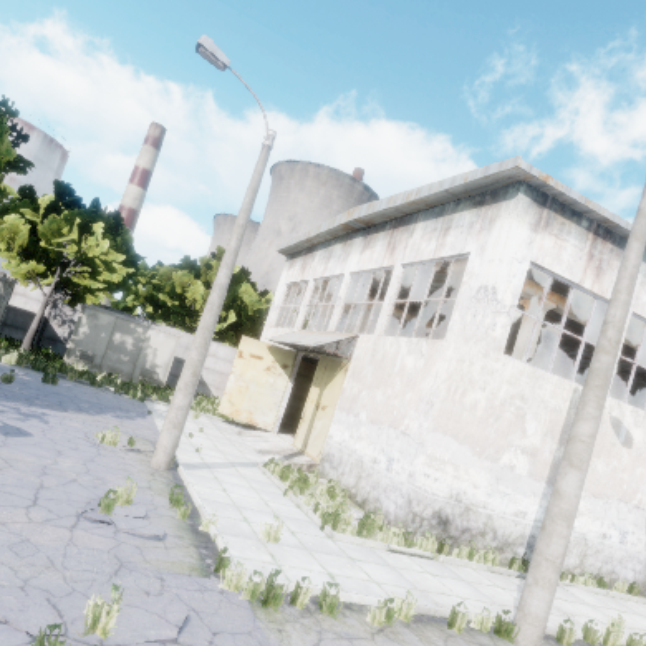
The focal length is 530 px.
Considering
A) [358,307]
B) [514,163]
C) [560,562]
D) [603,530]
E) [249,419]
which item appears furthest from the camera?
[358,307]

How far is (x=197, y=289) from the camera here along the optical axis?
33.6 metres

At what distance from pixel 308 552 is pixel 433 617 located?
99.3 inches

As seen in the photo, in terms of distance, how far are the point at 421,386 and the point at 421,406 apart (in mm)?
611

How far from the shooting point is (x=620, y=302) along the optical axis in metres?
9.55

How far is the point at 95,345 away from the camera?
27877 millimetres

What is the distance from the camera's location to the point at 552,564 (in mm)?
8918

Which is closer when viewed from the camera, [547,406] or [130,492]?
[130,492]

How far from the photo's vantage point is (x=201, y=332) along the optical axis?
13.0 m

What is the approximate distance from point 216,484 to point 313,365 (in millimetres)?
19027

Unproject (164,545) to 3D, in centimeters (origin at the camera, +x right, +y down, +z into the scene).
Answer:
(-249, 351, 811)

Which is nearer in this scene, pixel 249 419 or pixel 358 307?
pixel 249 419

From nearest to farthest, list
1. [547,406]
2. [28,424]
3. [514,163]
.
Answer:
1. [28,424]
2. [514,163]
3. [547,406]

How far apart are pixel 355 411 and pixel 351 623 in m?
10.6

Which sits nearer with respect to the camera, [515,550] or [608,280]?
[515,550]

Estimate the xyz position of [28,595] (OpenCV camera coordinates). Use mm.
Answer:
(-3202, 2971, 5537)

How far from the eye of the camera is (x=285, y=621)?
6923 mm

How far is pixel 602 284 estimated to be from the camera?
1552 cm

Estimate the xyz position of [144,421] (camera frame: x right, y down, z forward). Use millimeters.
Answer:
(-6372, 3544, 18556)

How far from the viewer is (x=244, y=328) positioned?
36.4m

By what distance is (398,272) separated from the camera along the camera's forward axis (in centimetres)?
1870

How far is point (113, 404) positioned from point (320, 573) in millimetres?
13474

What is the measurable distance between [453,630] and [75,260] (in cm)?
2395
